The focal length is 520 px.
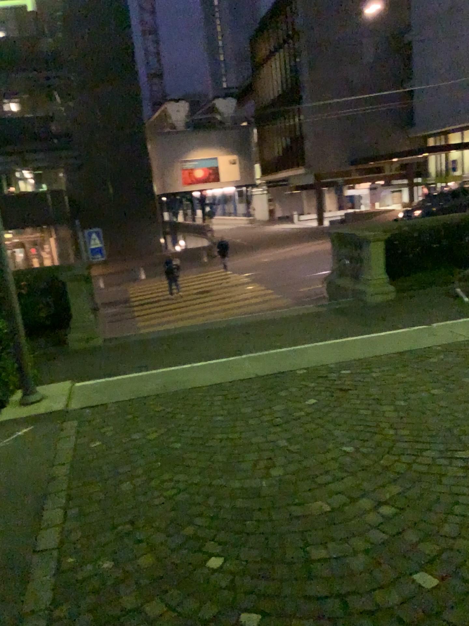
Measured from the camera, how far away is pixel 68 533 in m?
2.65

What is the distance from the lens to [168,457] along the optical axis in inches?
132

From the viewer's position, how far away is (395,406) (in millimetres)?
3768

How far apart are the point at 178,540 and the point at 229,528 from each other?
0.83ft

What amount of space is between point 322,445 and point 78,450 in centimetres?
166

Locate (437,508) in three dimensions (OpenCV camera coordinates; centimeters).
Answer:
(99, 99, 254)

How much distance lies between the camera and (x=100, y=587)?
7.36 feet

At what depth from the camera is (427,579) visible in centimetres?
210

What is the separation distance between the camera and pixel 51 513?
9.32 feet

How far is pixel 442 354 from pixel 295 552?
9.76 feet

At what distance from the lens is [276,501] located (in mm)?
2748

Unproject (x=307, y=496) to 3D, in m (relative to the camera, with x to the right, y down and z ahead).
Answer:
(0.39, 1.01, 2.77)

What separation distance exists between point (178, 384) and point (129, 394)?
1.45 feet

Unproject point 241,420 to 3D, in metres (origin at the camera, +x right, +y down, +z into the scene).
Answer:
(0.06, 0.84, 3.83)

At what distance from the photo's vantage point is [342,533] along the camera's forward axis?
2.43 meters

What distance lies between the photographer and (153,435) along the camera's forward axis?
372 cm

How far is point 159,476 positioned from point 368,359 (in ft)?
8.28
